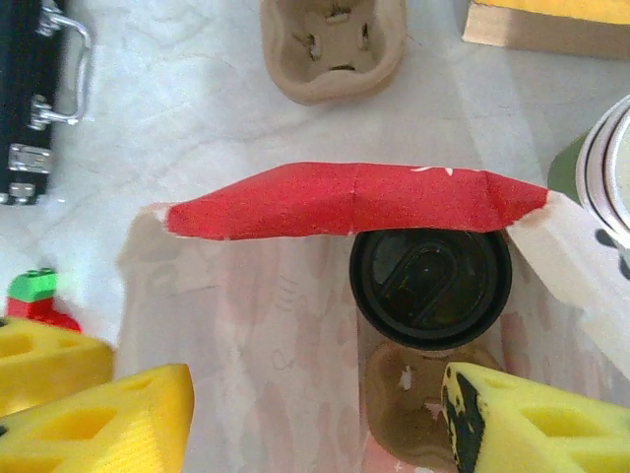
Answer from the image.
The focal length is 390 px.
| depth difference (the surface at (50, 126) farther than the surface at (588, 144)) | 223 mm |
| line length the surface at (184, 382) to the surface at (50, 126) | 449 mm |
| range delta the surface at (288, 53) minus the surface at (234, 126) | -68 mm |
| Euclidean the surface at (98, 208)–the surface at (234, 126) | 185 mm |
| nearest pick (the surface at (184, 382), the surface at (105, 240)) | The surface at (184, 382) |
